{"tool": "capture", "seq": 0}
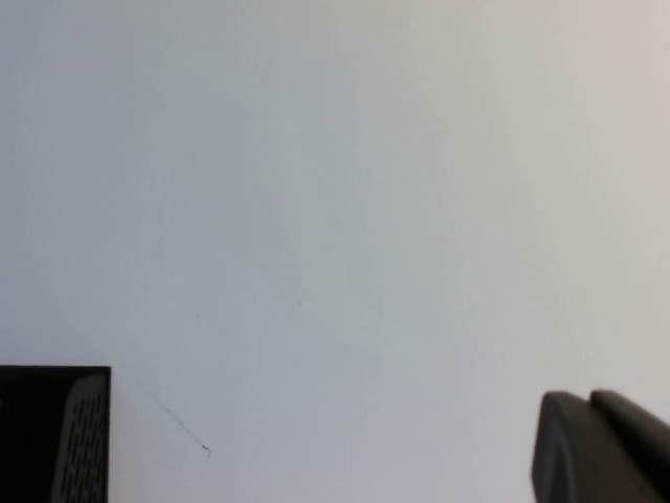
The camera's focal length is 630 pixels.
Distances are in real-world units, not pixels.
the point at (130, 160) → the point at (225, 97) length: 10.6 cm
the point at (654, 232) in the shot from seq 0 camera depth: 57.2 cm
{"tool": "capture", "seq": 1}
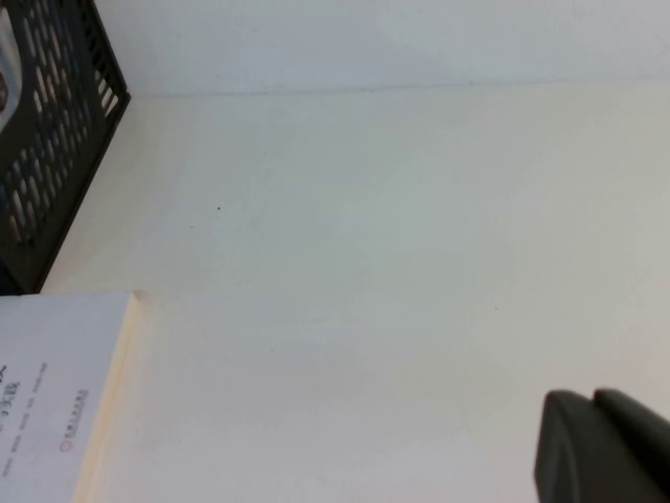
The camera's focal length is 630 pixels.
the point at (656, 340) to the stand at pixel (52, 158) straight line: 44.5 cm
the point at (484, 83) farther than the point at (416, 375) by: 19.6 cm
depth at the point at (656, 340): 40.0 cm
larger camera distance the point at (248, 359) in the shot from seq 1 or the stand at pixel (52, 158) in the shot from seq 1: The stand at pixel (52, 158) in the shot from seq 1
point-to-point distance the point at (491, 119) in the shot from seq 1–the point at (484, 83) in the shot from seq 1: 5.2 cm
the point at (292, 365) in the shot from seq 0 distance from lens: 59.3 cm
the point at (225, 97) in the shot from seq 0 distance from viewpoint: 58.6 cm
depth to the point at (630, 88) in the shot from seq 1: 57.3 cm
